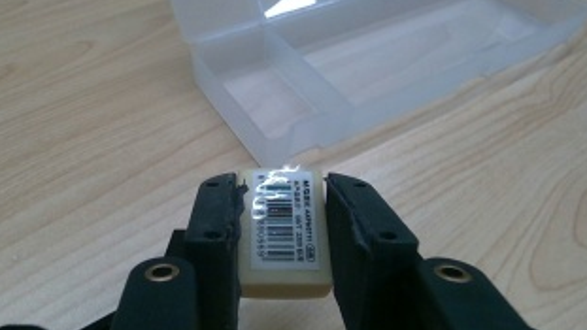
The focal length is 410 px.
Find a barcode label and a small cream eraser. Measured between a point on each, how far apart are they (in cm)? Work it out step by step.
Barcode label: at (282, 221), depth ≈ 9.5 cm
Small cream eraser: at (284, 251), depth ≈ 9.1 cm
Difference across the image ≈ 0.6 cm
Depth difference = 9.5 - 9.1 = 0.4 cm
Straight-line distance = √(difference across the image² + depth difference²) = √(0.6² + 0.4²) = 0.7 cm
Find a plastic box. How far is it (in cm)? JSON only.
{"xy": [335, 40], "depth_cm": 23.4}
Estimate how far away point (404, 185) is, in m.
0.171
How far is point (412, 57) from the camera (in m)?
0.225
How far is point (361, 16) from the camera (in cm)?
23.8
